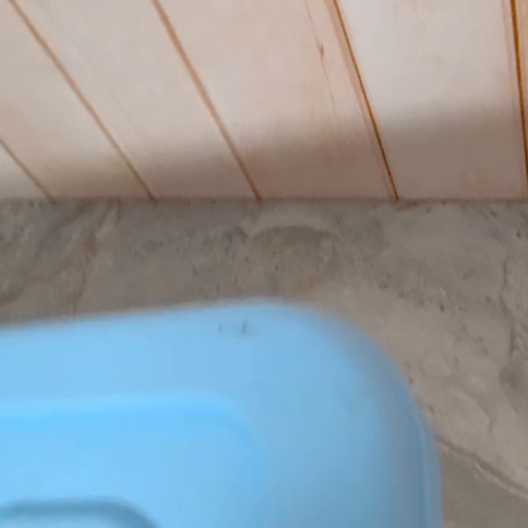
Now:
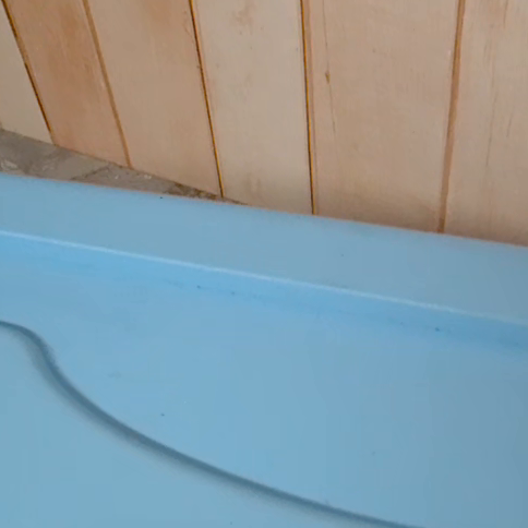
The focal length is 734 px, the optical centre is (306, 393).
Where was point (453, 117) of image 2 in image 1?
[71, 82]
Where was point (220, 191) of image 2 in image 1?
out of view
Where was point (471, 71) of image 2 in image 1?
[54, 41]
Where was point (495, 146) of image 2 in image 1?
[117, 94]
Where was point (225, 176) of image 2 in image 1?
out of view
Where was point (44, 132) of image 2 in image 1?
out of view
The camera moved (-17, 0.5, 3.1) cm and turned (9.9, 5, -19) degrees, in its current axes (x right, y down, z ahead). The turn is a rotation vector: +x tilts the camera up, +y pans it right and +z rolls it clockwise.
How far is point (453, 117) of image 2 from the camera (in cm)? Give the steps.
Match in image 1: (71, 82)
Lens distortion: small, but non-square pixels can throw off triangulation
Depth ≈ 33.6 cm
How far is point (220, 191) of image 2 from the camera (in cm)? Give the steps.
Match in image 1: out of view, so can't triangulate
Depth ≈ 44.8 cm
